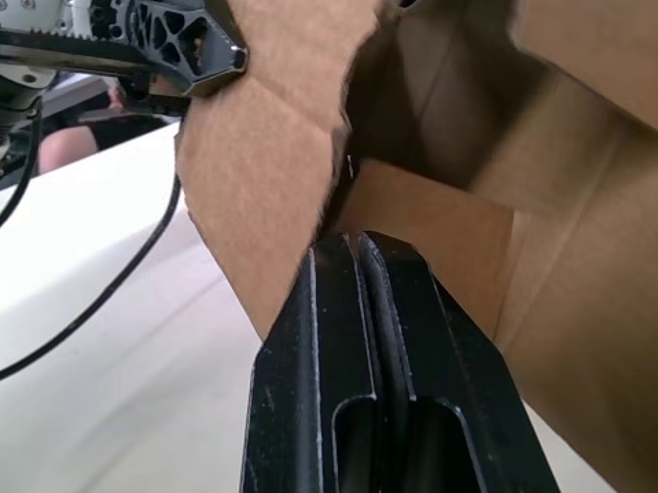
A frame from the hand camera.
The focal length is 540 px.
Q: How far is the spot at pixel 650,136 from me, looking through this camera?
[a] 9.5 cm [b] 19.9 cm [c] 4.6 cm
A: a
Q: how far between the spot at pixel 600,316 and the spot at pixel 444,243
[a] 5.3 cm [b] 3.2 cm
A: b
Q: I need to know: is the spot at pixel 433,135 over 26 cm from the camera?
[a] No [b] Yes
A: a
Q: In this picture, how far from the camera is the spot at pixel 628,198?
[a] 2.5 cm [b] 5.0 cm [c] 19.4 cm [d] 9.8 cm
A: d
